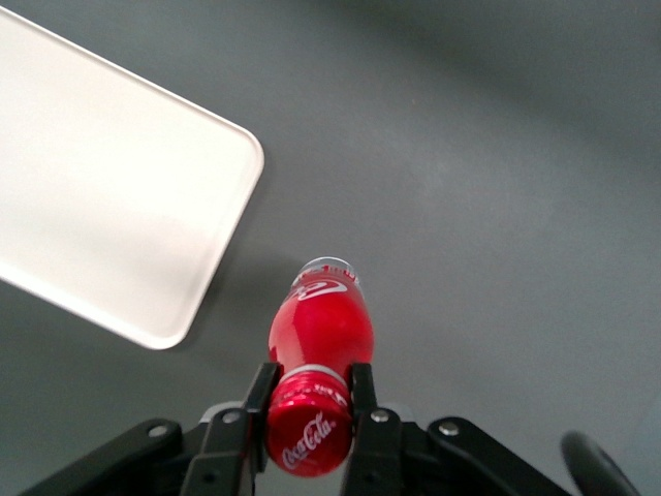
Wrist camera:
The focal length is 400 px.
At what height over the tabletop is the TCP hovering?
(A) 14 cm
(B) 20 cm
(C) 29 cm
(C)
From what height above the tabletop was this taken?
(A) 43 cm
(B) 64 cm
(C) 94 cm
(A)
